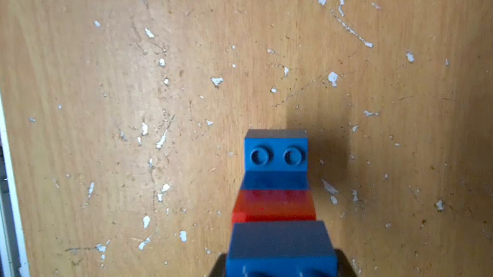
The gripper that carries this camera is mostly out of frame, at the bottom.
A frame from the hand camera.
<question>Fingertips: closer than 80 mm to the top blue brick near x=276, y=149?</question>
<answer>yep</answer>
